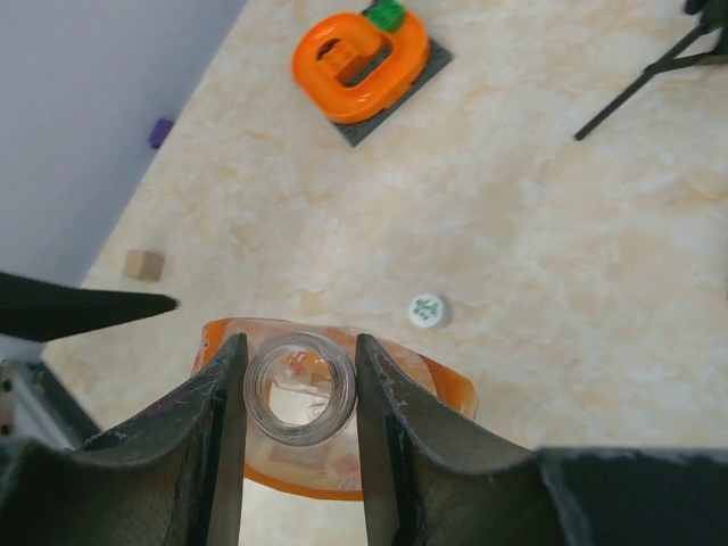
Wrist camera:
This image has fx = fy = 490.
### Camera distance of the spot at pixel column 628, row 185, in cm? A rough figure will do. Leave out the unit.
39

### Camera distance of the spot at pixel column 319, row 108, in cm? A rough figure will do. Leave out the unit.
50

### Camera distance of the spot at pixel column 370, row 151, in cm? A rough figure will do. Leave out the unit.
49

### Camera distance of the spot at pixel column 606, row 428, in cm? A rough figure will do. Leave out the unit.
34

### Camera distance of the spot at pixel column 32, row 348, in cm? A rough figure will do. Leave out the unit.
64

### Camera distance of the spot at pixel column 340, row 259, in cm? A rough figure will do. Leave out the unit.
47

